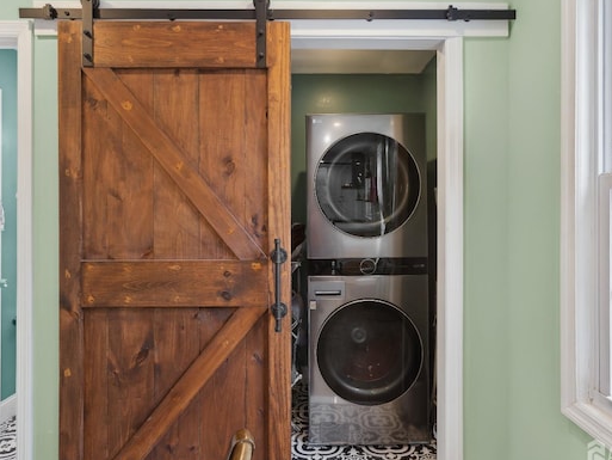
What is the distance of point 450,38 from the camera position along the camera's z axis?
173 cm

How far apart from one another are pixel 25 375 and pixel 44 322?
0.23 meters

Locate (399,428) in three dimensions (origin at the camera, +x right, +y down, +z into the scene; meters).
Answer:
(0.56, 1.18, 2.42)

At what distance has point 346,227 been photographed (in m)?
2.38

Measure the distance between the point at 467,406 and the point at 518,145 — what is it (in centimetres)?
115

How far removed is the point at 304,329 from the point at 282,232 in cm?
128

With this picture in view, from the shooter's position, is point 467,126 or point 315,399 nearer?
point 467,126

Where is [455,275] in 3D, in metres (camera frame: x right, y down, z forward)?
(0.66, 0.20, 1.74)

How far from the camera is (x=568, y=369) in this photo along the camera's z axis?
1296 mm

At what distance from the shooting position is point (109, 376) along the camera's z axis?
5.66ft

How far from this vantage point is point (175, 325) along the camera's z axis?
1.72 m

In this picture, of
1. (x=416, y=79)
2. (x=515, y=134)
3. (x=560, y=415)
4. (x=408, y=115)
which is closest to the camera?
(x=560, y=415)

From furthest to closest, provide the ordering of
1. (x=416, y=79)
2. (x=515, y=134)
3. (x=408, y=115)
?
(x=416, y=79) > (x=408, y=115) > (x=515, y=134)

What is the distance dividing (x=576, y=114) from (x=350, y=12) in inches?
39.5

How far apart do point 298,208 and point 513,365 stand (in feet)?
6.32

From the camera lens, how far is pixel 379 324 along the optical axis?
7.93 feet

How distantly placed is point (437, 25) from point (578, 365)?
144cm

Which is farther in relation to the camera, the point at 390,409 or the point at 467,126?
the point at 390,409

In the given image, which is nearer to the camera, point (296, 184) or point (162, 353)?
point (162, 353)

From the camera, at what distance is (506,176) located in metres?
1.73

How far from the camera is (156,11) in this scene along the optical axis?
174cm

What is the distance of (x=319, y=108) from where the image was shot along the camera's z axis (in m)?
3.23

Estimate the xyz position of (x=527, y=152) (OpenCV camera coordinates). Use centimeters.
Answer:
(89, -31, 157)
